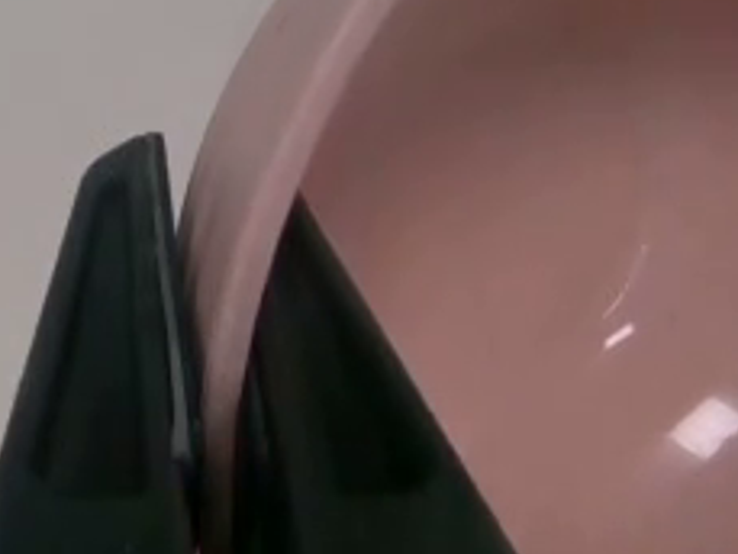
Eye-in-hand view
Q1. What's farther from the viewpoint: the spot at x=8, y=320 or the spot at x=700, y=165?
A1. the spot at x=8, y=320

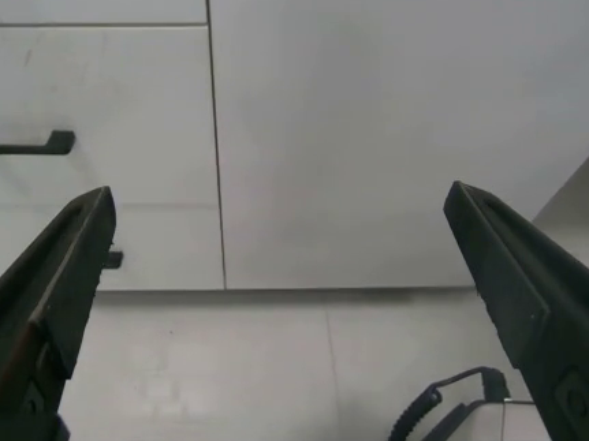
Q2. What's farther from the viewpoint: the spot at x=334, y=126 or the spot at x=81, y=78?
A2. the spot at x=334, y=126

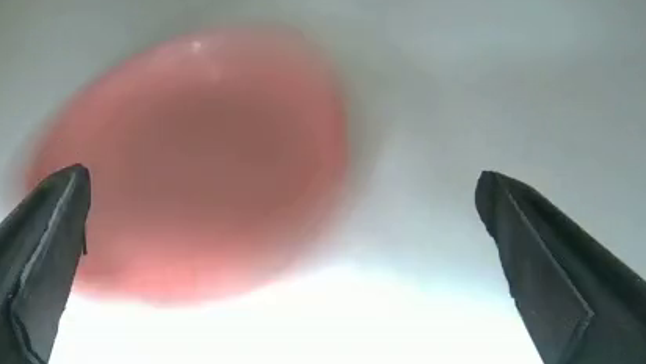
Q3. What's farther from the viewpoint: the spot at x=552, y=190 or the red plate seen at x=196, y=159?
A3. the red plate seen at x=196, y=159

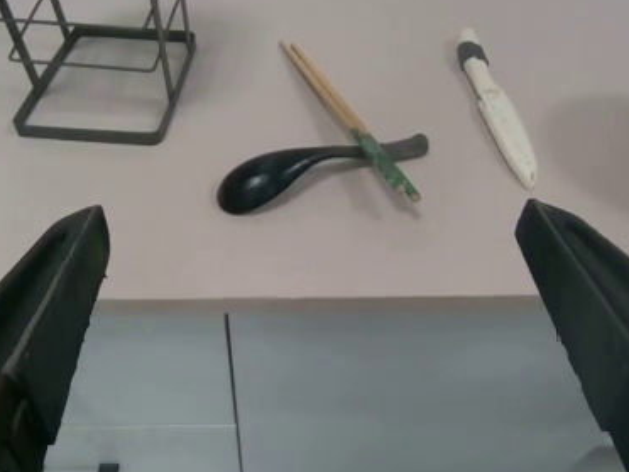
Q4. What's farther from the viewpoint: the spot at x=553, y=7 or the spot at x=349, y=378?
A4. the spot at x=553, y=7

